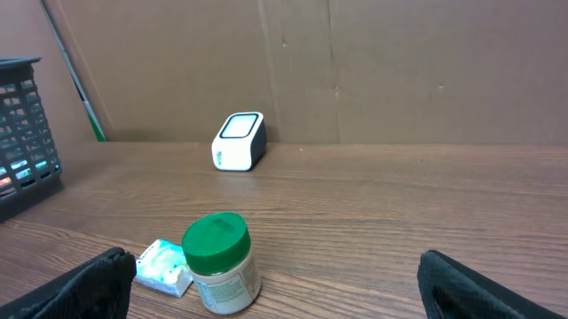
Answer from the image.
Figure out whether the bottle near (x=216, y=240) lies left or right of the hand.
left
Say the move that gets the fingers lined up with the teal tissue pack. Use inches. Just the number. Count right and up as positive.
[-5.4, -7.0]
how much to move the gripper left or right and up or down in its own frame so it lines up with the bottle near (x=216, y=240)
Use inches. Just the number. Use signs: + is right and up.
[-2.5, -4.5]
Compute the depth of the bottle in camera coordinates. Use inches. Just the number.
10.8
